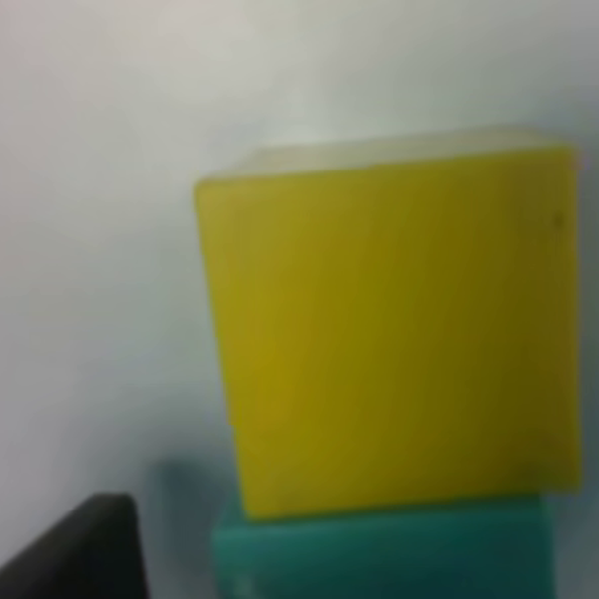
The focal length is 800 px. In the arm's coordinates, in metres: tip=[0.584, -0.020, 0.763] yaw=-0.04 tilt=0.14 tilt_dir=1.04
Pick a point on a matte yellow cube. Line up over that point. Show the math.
Matte yellow cube: pixel (391, 278)
Going straight down, the gripper lands at: (397, 529)
Gap right in the image ≈ -0.003 m
Gap up in the image ≈ 0.042 m
Image right, in the arm's axes = (cos(yaw), sin(yaw)) = (cos(-0.04), sin(-0.04)) = (0.999, -0.040)
Image up, in the arm's axes = (-sin(yaw), cos(yaw)) = (0.040, 0.999)
Move = gap right × image right + gap up × image up = -0.003 × (0.999, -0.040) + 0.042 × (0.040, 0.999) = (-0.001, 0.042) m
Target = tip + move = (0.584, -0.020) + (-0.001, 0.042) = (0.583, 0.022) m
Length of the move = √((-0.001)² + 0.042²) = 0.042 m
Lined up to begin with (within 0.02 m)? 0.042 ≥ 0.02, so no
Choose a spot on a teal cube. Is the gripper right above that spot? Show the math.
Teal cube: pixel (462, 570)
Going straight down, the gripper lands at: (397, 529)
Gap right in the image ≈ 0.006 m
Gap up in the image ≈ 0.005 m, ignoring height (the point only appears below the landing spot because of the viewpoint)
Image right, in the arm's axes = (cos(yaw), sin(yaw)) = (cos(-0.04), sin(-0.04)) = (0.999, -0.040)
Image up, in the arm's axes = (-sin(yaw), cos(yaw)) = (0.040, 0.999)
Move = gap right × image right + gap up × image up = 0.006 × (0.999, -0.040) + 0.005 × (0.040, 0.999) = (0.006, 0.005) m
Target = tip + move = (0.584, -0.020) + (0.006, 0.005) = (0.590, -0.015) m
Length of the move = √(0.006² + 0.005²) = 0.008 m
Lined up (within 0.02 m)? 0.008 < 0.02, so yes
